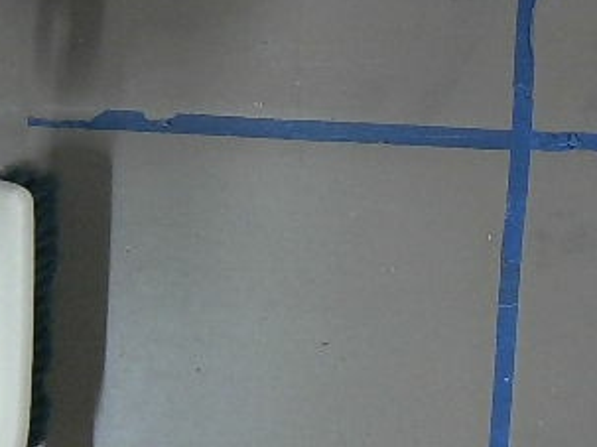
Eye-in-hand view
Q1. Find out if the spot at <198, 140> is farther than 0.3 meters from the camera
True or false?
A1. true

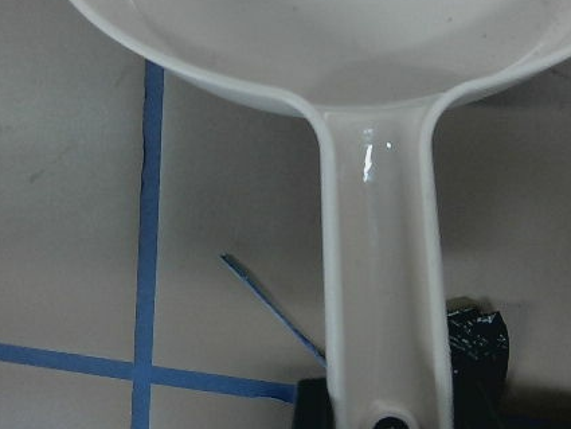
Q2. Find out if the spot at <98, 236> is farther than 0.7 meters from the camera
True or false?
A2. false

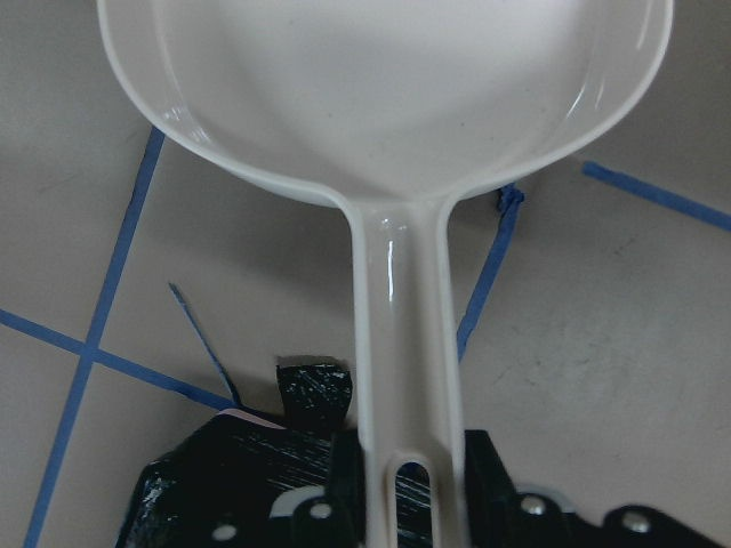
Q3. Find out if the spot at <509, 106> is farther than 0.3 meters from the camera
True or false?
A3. false

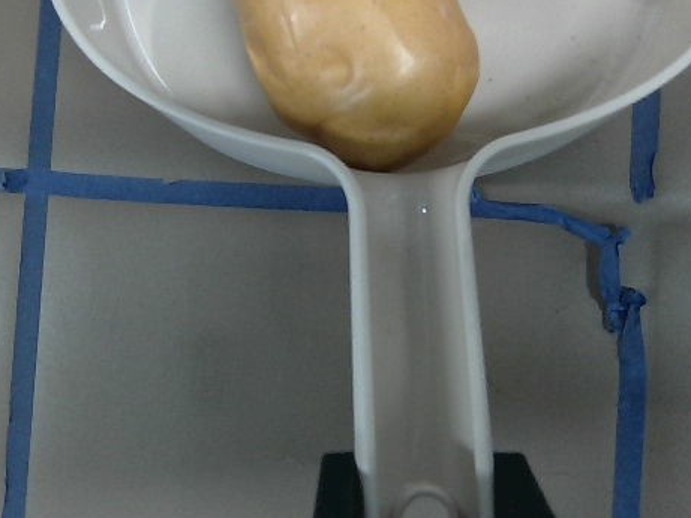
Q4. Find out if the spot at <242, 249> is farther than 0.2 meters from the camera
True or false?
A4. true

